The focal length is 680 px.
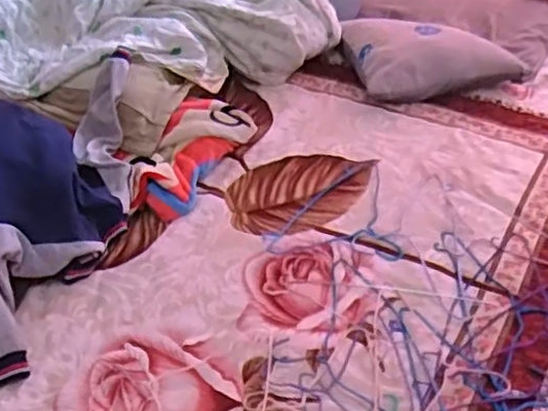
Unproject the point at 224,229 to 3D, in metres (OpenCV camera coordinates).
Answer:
(-0.106, 0.051, 1.433)

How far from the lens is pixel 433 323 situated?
1.27m

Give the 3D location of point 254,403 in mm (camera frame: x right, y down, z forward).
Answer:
(-33, 325, 1116)

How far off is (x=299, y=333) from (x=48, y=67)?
0.97 m

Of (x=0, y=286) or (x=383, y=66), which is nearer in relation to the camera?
(x=0, y=286)

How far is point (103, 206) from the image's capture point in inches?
54.24

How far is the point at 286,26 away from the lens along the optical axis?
1.80m

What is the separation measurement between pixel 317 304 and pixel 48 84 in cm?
89.3

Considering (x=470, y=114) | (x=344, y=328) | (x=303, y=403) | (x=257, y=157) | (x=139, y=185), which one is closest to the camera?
(x=303, y=403)

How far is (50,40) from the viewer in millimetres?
1925

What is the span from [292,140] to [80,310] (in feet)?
2.23

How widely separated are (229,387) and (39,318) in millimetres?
384

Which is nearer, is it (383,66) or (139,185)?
(139,185)

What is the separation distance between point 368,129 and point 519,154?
1.160 feet

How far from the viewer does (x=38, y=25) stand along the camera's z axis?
1.92 m

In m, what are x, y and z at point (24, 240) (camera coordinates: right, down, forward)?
(-0.469, 0.066, 1.232)

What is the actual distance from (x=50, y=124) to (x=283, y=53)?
674 mm

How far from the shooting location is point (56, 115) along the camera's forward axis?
1585 millimetres

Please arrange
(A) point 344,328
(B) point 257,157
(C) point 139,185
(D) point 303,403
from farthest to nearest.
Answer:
(B) point 257,157, (C) point 139,185, (A) point 344,328, (D) point 303,403

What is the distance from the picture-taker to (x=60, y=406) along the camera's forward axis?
3.610 ft

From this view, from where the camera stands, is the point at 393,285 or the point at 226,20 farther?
the point at 226,20

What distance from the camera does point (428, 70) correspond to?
1.84 m

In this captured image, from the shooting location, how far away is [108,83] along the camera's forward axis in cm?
155.8
